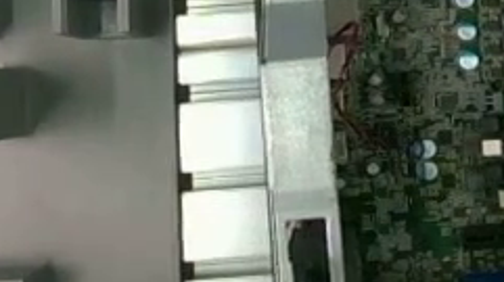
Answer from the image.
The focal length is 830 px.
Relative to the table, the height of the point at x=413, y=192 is 1.7 centimetres.
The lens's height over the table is 37.5 centimetres.
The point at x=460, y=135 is 1.8 centimetres above the table.
